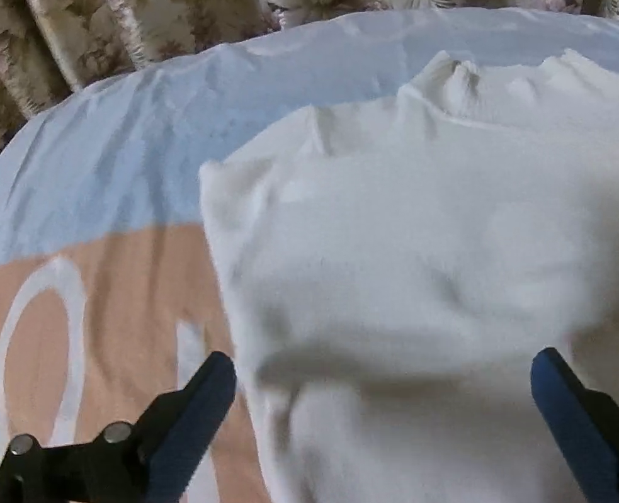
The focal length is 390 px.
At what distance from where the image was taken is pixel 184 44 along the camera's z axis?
50.7cm

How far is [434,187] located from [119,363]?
189mm

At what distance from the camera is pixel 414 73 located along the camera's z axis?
264mm

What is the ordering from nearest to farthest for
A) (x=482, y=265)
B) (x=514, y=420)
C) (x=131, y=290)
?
(x=514, y=420) < (x=482, y=265) < (x=131, y=290)

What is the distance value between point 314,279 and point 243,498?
98 millimetres

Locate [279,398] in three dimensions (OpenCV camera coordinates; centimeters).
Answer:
(-1.4, 5.8, 14.7)

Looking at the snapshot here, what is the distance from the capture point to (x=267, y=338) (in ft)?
0.47

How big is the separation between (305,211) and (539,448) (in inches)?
5.85

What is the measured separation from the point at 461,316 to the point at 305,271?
0.220 feet

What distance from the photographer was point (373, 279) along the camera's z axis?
0.518 ft

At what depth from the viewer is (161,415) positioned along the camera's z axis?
82 mm

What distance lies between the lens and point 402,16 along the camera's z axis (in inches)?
12.76

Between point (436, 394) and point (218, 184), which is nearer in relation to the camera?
point (436, 394)

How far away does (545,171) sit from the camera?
7.28 inches

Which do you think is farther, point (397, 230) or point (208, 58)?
point (208, 58)

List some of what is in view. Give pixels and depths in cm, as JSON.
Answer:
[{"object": "ribbed turtleneck collar", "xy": [460, 90], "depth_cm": 23.1}]

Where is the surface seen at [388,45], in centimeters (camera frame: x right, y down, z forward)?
(6.2, -17.8, 29.4)

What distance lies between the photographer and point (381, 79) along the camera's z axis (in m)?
0.27
